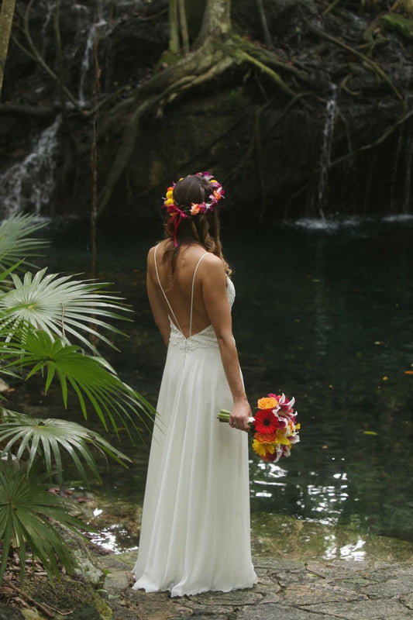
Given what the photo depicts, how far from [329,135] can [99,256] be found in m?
5.82

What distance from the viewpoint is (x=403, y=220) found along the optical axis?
1717 cm

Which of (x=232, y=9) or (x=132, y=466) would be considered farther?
(x=232, y=9)

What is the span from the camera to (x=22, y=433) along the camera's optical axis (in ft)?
9.57

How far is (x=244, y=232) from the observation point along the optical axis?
15227 mm

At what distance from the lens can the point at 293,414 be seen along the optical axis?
382 centimetres

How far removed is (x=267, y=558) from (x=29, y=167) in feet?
42.4

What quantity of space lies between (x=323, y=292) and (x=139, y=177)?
5.98 meters

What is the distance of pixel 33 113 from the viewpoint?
15.9 m

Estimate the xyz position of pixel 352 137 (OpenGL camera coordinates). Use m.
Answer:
(2.81, 3.33, -16.36)

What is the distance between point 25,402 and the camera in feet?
23.5

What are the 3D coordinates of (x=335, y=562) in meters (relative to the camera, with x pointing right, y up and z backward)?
(0.67, -1.31, -4.40)

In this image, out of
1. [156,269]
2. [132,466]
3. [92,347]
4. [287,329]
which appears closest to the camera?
[92,347]

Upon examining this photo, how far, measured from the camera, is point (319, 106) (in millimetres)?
15836

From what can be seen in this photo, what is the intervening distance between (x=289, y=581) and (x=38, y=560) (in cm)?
124

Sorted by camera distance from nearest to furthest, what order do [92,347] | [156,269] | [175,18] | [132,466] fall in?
[92,347]
[156,269]
[132,466]
[175,18]

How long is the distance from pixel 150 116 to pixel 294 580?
11977mm

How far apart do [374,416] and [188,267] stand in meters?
3.66

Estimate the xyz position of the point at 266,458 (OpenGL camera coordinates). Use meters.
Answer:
(0.27, -0.67, -3.85)

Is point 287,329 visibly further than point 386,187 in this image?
No

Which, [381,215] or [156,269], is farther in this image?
[381,215]

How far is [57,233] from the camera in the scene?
14.4 m

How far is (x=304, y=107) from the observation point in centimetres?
1560
